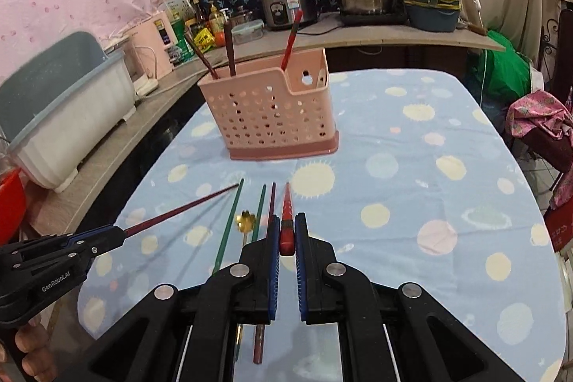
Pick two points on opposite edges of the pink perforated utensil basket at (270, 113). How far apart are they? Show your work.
Actual size ≈ 15.9 cm
Opposite edges: (260, 59), (276, 158)
Size in the image = √((276 − 260)² + (158 − 59)²) = 100 px
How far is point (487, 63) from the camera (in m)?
0.685
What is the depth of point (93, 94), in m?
0.423
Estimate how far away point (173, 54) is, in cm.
88.0
